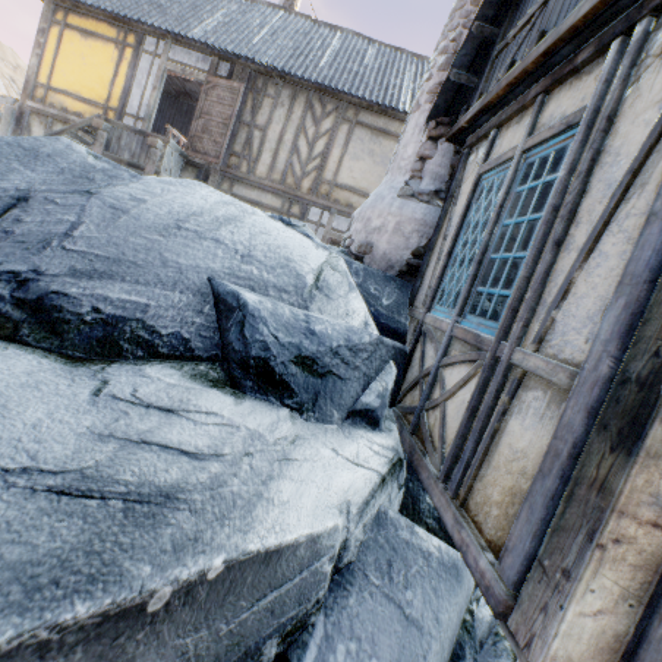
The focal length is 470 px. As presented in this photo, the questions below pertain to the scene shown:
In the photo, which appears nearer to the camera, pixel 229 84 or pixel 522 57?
pixel 522 57

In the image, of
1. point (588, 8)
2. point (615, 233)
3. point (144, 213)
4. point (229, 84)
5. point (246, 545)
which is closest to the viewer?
point (246, 545)

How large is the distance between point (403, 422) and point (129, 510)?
277cm

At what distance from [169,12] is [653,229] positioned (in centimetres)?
1493

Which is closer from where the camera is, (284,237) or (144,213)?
(144,213)

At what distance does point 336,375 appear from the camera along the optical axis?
365cm

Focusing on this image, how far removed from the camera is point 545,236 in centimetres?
284

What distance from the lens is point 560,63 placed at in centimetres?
340

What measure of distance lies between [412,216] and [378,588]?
3836 mm

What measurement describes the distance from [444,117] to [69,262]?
4.48 meters

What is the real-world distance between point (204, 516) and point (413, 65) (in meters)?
16.3

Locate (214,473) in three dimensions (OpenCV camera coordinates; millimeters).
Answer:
(-556, 670, 2170)

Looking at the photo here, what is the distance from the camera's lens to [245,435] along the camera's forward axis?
8.55 ft

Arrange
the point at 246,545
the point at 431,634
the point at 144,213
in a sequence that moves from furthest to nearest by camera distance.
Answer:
the point at 144,213
the point at 431,634
the point at 246,545

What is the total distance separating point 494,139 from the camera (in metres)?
4.43

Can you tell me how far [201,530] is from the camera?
6.05 feet

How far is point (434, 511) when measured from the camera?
14.0 ft

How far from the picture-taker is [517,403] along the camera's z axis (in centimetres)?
255

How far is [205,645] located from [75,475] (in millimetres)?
917

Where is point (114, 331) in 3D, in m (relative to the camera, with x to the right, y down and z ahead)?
(-1.45, 0.00, 2.98)

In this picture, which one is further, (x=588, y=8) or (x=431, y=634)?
(x=431, y=634)

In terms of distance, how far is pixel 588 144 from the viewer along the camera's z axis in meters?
2.76

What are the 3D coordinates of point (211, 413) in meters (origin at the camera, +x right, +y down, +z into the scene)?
(-0.70, 0.48, 2.68)
